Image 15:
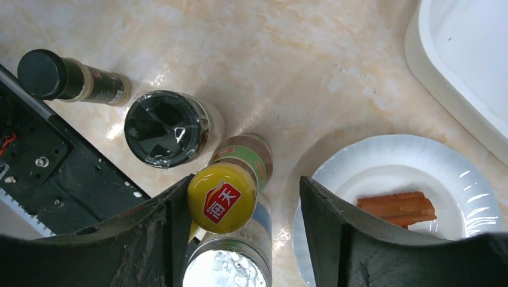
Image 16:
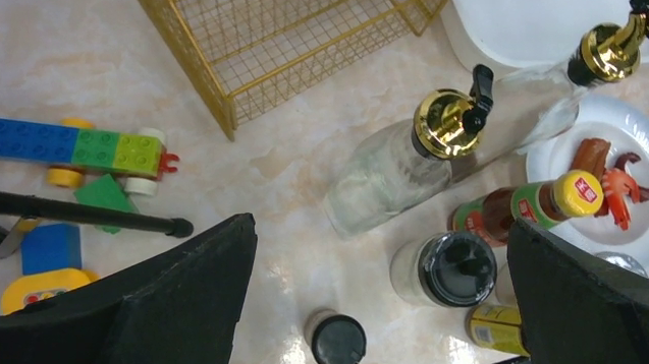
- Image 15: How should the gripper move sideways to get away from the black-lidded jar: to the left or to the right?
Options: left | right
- right
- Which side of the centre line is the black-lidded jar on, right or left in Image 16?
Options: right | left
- right
